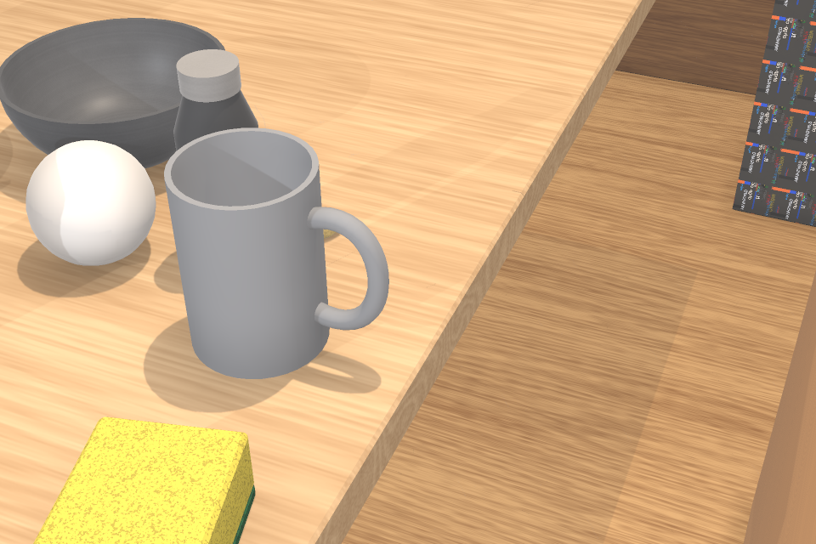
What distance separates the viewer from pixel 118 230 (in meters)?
0.572

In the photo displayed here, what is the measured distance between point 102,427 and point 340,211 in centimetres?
13.7

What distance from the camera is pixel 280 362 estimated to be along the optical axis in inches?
20.89

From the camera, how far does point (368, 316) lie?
0.517 metres

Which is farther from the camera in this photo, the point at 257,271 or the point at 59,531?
the point at 257,271

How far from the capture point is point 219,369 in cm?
53.5

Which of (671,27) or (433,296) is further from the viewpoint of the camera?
(671,27)

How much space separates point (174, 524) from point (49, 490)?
0.301 feet

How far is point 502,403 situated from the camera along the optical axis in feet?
5.750

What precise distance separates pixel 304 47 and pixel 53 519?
1.556 feet

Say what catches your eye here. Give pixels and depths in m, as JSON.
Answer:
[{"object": "ball", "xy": [90, 203], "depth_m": 0.562}]

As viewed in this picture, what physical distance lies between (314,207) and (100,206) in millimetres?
131

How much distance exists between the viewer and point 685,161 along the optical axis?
2312mm

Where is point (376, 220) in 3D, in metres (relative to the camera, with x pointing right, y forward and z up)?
(-0.018, 0.638, 0.029)

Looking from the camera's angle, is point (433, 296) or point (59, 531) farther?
point (433, 296)

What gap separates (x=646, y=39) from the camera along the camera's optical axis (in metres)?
2.556

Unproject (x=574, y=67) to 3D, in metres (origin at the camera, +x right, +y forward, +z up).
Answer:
(0.117, 0.785, 0.144)

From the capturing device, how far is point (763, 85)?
6.558 ft
